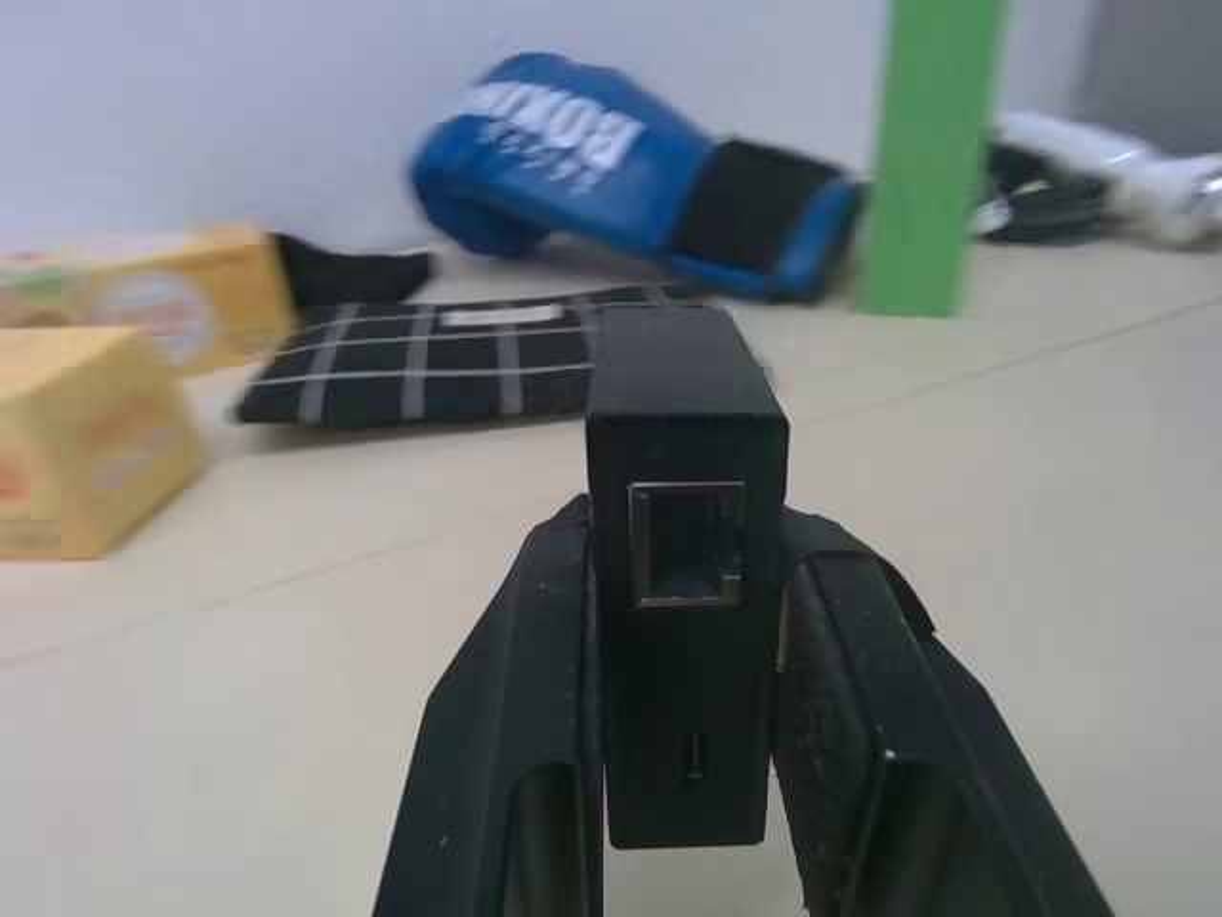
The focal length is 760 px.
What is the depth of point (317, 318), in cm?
37.6
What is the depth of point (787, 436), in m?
0.07
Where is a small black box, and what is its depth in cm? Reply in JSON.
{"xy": [684, 575], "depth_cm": 7.7}
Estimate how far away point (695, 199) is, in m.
0.45
